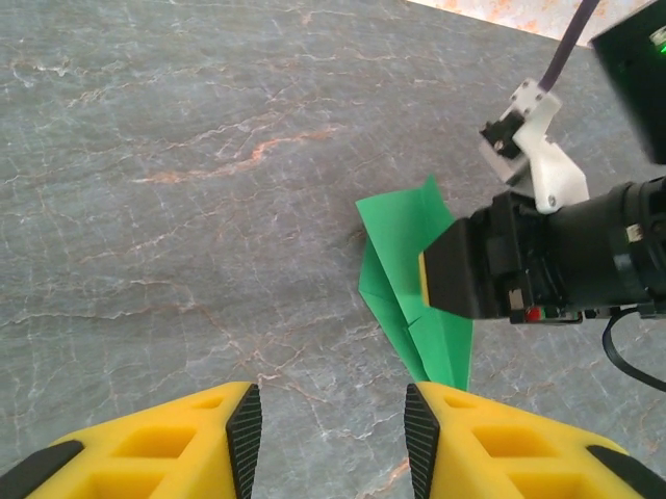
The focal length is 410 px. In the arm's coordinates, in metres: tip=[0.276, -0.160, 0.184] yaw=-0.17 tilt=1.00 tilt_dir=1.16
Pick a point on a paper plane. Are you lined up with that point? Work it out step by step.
Paper plane: at (411, 301)
Where the gripper would land if lowered vertically: (235, 445)
Error right in the picture ≈ 0.116 m
Error up in the picture ≈ 0.098 m
Picture right, in the arm's axes = (cos(yaw), sin(yaw)) = (cos(-0.17), sin(-0.17)) = (0.986, -0.169)
Picture up, in the arm's axes = (-sin(yaw), cos(yaw)) = (0.169, 0.986)
Move = error right × picture right + error up × picture up = 0.116 × (0.986, -0.169) + 0.098 × (0.169, 0.986) = (0.131, 0.077) m
Target = tip + move = (0.276, -0.160) + (0.131, 0.077) = (0.407, -0.083) m
Length of the move = √(0.131² + 0.077²) = 0.152 m
Lined up (within 0.02 m)? 0.152 ≥ 0.02, so no
